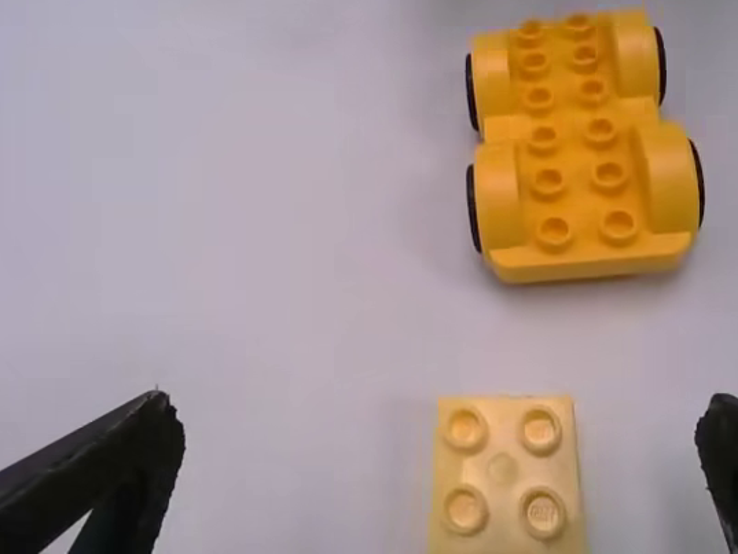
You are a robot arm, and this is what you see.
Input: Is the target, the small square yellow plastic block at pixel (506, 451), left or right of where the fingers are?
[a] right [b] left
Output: a
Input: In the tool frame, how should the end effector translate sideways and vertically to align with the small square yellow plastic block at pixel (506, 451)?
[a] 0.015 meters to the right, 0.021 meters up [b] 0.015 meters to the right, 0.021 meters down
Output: b
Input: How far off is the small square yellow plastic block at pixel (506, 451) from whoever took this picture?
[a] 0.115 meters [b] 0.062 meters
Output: a
